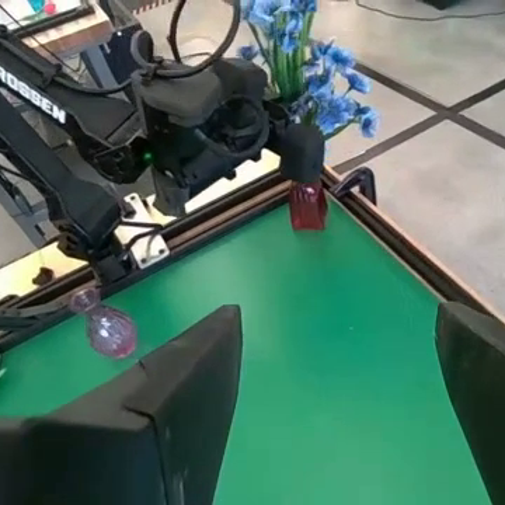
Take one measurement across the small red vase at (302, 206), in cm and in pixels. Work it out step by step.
Physical size ≈ 5.8 cm
Edges: (289, 206), (327, 206)
Size in pixels = 327 - 289 = 38 px
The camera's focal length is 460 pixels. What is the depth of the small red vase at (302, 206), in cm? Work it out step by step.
Depth = focal length × physical size / size in pixels = 460 × 5.8 / 38 = 70.2 cm
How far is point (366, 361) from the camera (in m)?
0.553
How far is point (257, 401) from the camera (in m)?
0.544
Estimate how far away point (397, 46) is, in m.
2.806
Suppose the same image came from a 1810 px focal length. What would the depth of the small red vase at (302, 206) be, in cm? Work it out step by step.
Depth = focal length × physical size / size in pixels = 1810 × 5.8 / 38 = 276.3 cm
